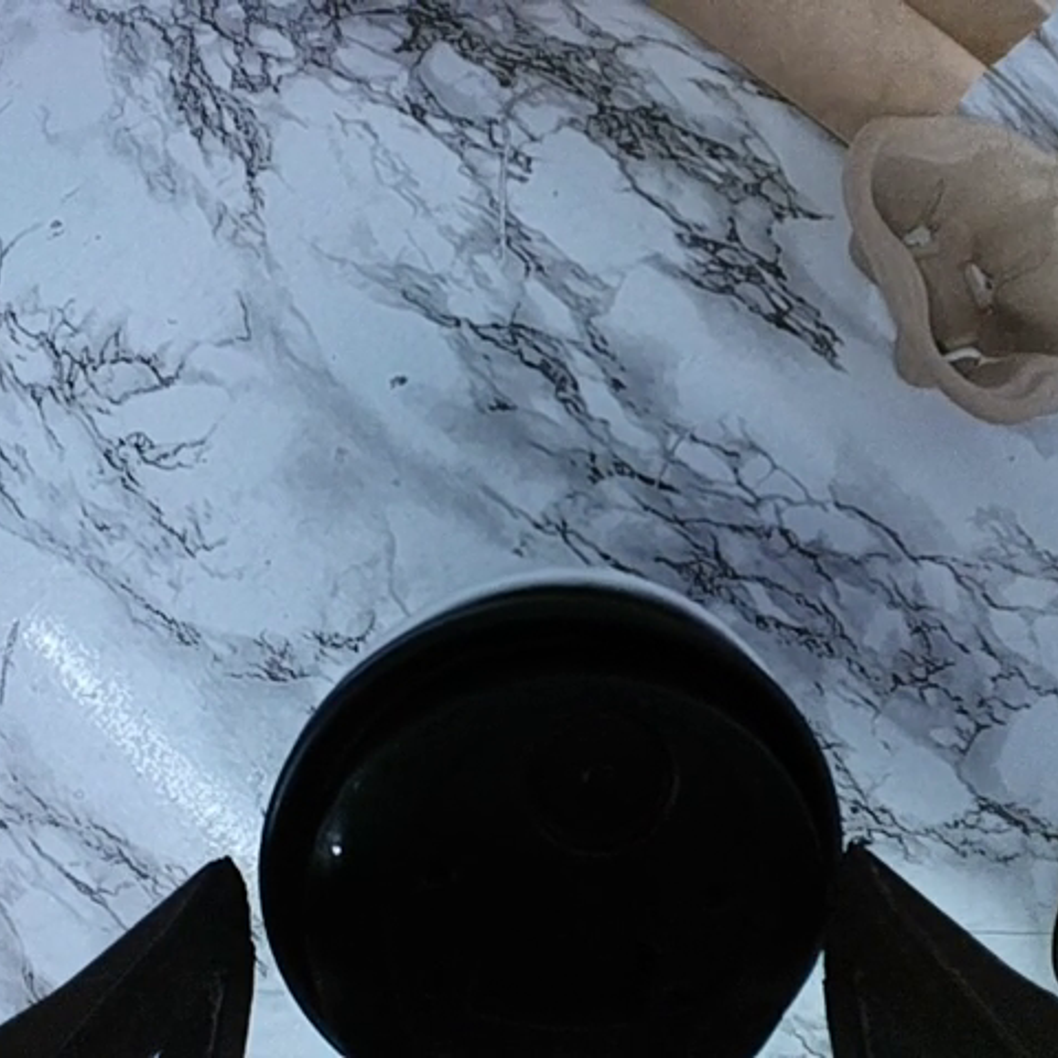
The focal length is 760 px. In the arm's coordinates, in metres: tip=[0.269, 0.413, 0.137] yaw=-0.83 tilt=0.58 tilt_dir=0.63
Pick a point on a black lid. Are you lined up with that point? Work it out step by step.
Black lid: at (552, 827)
Spot straight below the gripper: (539, 908)
Gap right in the picture ≈ 0.002 m
Gap up in the picture ≈ 0.014 m
Picture right, in the arm's axes = (cos(yaw), sin(yaw)) = (cos(-0.83), sin(-0.83)) = (0.675, -0.738)
Picture up, in the arm's axes = (-sin(yaw), cos(yaw)) = (0.738, 0.675)
Move = gap right × picture right + gap up × picture up = 0.002 × (0.675, -0.738) + 0.014 × (0.738, 0.675) = (0.012, 0.008) m
Goal = tip + move = (0.269, 0.413) + (0.012, 0.008) = (0.281, 0.421) m
Distance to move = √(0.012² + 0.008²) = 0.014 m
Lined up (within 0.02 m)? 0.014 < 0.02, so yes
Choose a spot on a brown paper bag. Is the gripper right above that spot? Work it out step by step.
Brown paper bag: at (854, 60)
Spot straight below the gripper: (539, 908)
Gap right in the picture ≈ 0.120 m
Gap up in the picture ≈ 0.226 m
Picture right, in the arm's axes = (cos(yaw), sin(yaw)) = (cos(-0.83), sin(-0.83)) = (0.675, -0.738)
Picture up, in the arm's axes = (-sin(yaw), cos(yaw)) = (0.738, 0.675)
Move = gap right × picture right + gap up × picture up = 0.120 × (0.675, -0.738) + 0.226 × (0.738, 0.675) = (0.248, 0.064) m
Goal = tip + move = (0.269, 0.413) + (0.248, 0.064) = (0.517, 0.477) m
Distance to move = √(0.248² + 0.064²) = 0.256 m
Lined up (within 0.02 m)? 0.256 ≥ 0.02, so no
